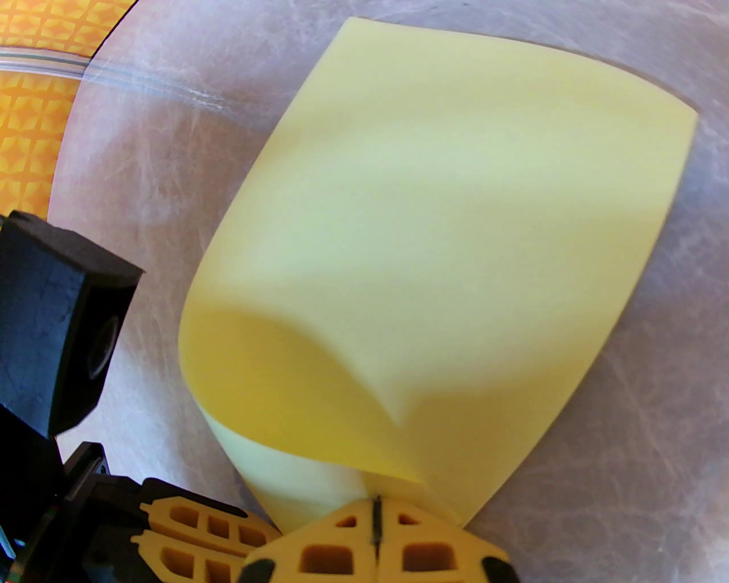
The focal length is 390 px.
* **depth excess of pixel <253, 87> over pixel <489, 458>:** 40 millimetres.
* **pixel <626, 240> camera range:** 60 millimetres.
* **est. distance pixel <489, 458> to pixel <414, 65>:** 97 millimetres.
* **closer: pixel <604, 300> or pixel <377, 470>:** Pixel <604, 300>.
* **camera depth of pixel <414, 65>:** 82 millimetres.
